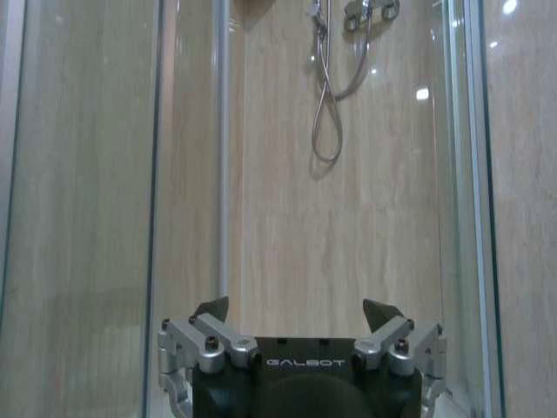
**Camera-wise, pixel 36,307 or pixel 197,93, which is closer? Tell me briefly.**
pixel 36,307

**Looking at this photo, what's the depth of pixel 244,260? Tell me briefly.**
The depth is 1262 mm.

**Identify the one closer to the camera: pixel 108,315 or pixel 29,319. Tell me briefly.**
That's pixel 29,319.

